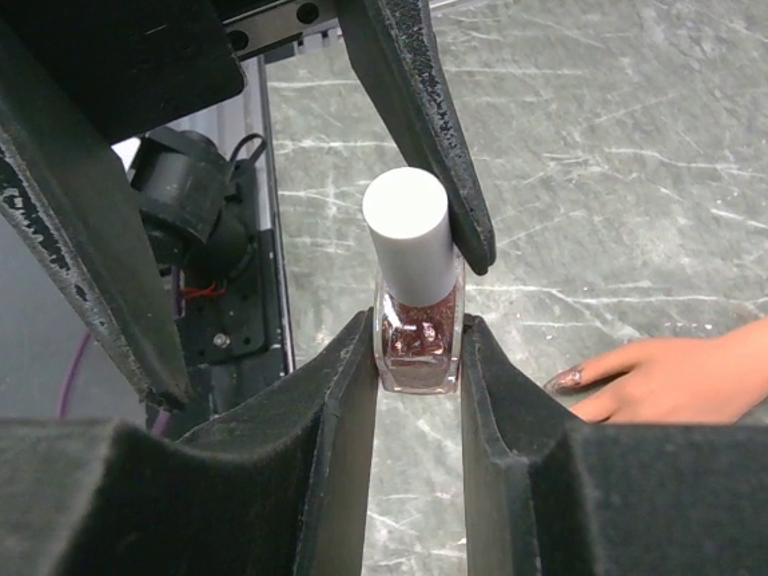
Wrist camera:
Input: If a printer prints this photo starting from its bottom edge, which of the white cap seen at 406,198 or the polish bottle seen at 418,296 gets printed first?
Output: The polish bottle.
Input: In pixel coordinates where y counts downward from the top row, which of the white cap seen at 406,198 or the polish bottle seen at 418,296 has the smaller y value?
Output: The white cap.
